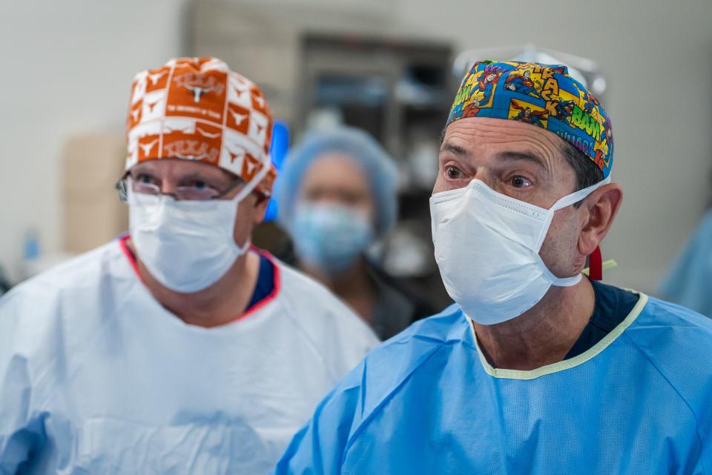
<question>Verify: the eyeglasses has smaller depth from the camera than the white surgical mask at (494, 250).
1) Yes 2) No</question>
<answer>2</answer>
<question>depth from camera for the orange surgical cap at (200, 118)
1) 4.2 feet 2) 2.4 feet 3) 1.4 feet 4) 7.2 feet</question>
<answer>1</answer>
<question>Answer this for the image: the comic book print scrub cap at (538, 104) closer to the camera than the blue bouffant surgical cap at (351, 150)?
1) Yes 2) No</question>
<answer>1</answer>
